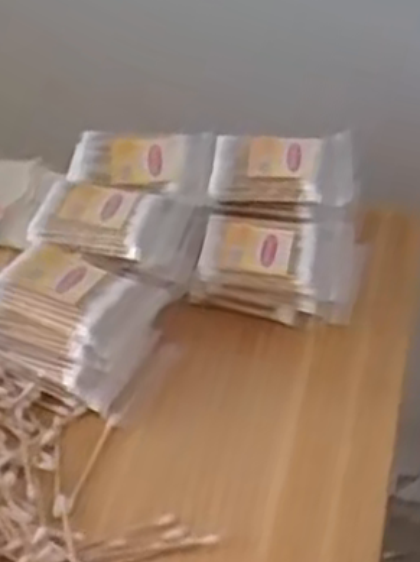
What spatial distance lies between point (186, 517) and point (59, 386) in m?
0.10

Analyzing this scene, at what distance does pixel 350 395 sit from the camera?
588 mm

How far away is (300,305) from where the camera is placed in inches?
23.19

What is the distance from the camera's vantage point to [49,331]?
564 mm

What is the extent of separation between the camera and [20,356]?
1.894 feet

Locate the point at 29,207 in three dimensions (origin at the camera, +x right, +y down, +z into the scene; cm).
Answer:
(-11.4, -4.6, 66.5)

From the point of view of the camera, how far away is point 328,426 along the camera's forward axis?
572 millimetres

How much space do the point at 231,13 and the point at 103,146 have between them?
0.11 meters

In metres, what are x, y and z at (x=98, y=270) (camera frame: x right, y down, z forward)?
(-0.061, -0.005, 0.581)

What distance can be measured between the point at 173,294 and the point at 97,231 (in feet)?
0.18

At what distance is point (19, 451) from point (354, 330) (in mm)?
201

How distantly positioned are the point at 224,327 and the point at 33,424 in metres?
0.12

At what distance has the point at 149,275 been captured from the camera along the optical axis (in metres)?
0.58

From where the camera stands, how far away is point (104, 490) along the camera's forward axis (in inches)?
21.49

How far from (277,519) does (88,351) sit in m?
0.13

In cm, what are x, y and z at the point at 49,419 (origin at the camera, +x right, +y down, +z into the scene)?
(-8.8, 7.6, 57.5)

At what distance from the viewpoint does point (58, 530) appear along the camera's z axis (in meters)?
0.53

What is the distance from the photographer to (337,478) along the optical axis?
55.2cm
